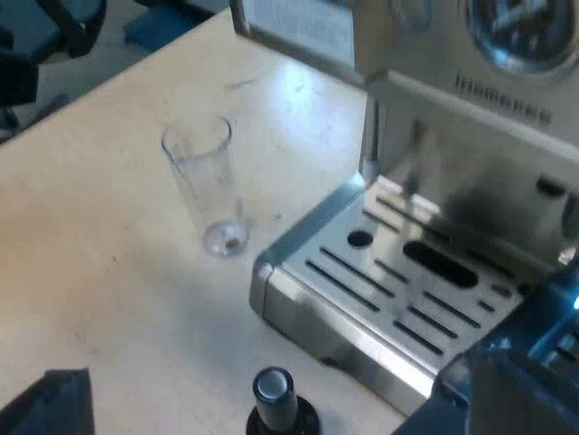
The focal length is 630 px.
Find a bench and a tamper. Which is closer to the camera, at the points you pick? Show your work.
Bench: at (86, 258), depth ≈ 55.6 cm
Tamper: at (280, 418), depth ≈ 38.9 cm
Comparison: 38.9 < 55.6
Closer: tamper
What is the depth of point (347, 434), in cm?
42.5
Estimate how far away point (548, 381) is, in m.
0.089
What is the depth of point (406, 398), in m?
0.401
